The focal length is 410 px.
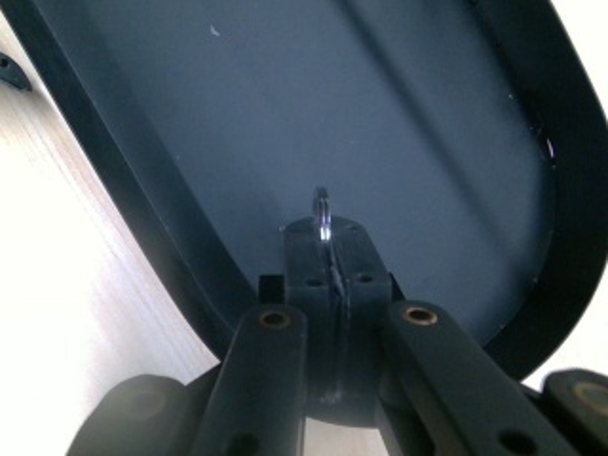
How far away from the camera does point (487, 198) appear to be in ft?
0.551

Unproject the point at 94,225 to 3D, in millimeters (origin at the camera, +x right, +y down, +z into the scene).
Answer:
(-85, -1, 163)

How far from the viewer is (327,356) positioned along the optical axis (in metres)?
0.083

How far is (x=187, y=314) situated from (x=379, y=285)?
0.325 feet

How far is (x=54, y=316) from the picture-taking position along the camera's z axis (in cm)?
16.4

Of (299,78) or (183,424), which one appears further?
(299,78)

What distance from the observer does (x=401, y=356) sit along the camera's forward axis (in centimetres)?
6.6

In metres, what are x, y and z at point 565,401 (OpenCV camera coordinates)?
(0.035, 0.023, 0.056)

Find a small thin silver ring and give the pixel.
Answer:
(320,204)

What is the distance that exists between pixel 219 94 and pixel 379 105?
63mm

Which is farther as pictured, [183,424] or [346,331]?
[346,331]

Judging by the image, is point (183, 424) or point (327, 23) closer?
point (183, 424)

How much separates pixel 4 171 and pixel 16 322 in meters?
0.062

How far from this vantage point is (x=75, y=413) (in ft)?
0.543

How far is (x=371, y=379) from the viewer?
8.5 centimetres

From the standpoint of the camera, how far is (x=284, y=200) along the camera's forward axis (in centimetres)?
16.4

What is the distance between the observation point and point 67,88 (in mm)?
157

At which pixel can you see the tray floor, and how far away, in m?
(413, 122), 0.165 m

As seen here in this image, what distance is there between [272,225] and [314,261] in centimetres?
7.5
